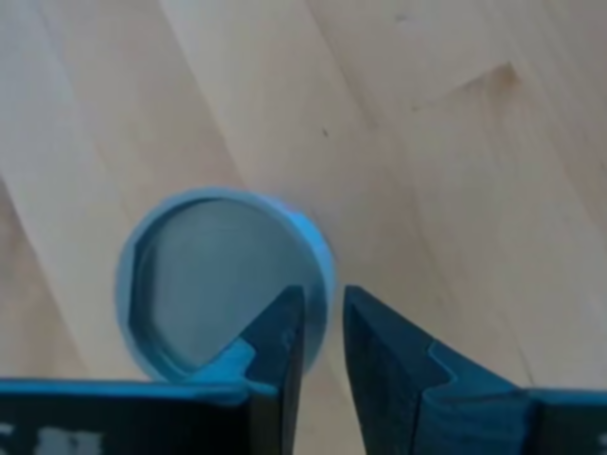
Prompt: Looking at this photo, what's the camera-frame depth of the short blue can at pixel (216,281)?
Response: 139 millimetres

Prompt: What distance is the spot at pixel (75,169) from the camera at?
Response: 157 millimetres

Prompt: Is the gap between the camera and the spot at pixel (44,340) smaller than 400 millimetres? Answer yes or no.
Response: yes

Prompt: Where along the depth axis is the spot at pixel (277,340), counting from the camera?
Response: 72 millimetres

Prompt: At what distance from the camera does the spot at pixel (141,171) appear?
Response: 152 millimetres

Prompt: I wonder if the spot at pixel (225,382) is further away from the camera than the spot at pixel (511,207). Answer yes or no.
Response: no

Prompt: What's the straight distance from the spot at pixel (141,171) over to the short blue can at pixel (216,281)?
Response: 52 millimetres

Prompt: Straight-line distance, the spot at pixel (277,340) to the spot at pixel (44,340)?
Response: 138 millimetres

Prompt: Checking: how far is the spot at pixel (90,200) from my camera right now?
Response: 156 millimetres

